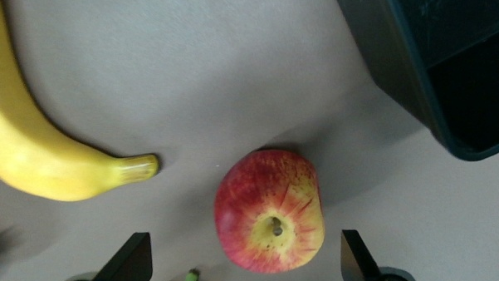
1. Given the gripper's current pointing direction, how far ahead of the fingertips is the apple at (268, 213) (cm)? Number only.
1.6
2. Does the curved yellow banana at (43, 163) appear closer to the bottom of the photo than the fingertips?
no
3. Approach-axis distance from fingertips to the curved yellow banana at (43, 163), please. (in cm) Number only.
3.4
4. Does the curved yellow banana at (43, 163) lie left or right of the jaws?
left
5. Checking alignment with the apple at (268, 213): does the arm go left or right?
right
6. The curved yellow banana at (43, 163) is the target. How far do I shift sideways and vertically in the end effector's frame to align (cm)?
left: 12.8, up: 3.1
